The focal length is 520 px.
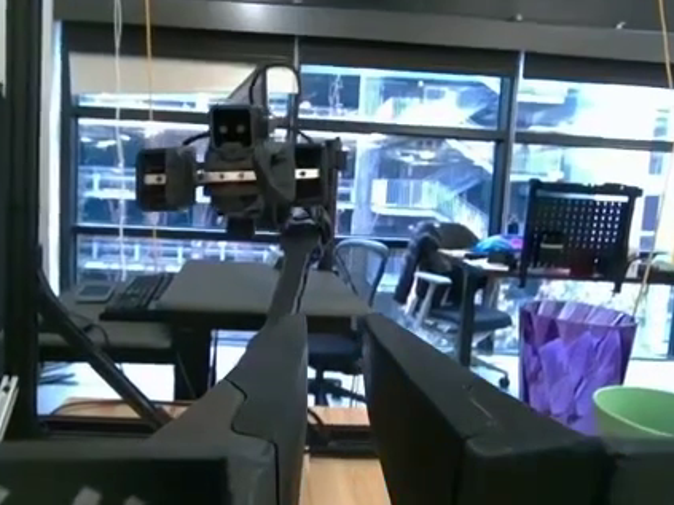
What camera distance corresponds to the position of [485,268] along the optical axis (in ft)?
8.11

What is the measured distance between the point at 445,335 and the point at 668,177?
2.21 metres

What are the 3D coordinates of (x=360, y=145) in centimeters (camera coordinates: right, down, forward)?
(16.4, -78.1, 379.2)

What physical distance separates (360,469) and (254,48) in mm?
3335

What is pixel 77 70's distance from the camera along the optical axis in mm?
3368

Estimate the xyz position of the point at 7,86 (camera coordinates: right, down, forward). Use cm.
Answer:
(-43.8, -22.0, 64.0)

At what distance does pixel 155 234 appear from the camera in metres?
3.52

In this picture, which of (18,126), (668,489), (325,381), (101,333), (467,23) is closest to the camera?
(668,489)

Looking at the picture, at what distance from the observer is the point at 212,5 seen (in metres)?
3.42

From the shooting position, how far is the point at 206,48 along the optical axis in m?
3.47

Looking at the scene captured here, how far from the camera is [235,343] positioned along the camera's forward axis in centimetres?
107.4

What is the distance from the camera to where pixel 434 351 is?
87mm

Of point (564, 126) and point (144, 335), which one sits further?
point (564, 126)

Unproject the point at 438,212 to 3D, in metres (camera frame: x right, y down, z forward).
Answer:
(0.745, -0.298, 3.918)

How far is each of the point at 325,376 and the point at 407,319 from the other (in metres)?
0.96

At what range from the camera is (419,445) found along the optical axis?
7.5 cm

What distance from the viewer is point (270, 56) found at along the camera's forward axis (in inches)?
139.83

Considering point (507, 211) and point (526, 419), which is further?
point (507, 211)

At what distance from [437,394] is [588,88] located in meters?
4.51

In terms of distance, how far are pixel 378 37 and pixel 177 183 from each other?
3487 mm

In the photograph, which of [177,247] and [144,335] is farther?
[177,247]

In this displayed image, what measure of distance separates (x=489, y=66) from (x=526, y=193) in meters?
1.94

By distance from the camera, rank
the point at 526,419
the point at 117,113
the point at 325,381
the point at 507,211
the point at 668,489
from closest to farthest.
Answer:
1. the point at 668,489
2. the point at 526,419
3. the point at 325,381
4. the point at 117,113
5. the point at 507,211
